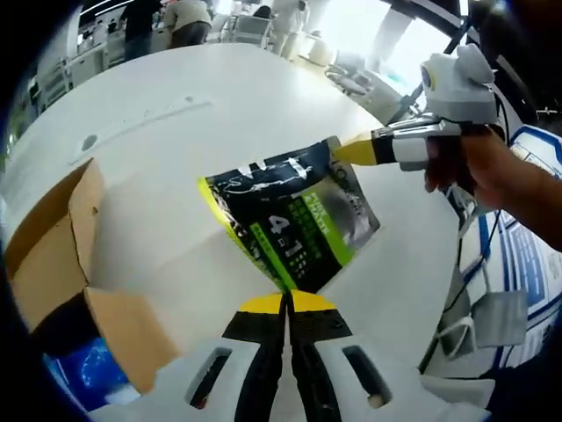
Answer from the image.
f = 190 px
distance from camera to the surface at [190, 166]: 20 cm
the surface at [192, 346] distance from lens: 11 cm
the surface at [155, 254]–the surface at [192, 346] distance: 9 cm
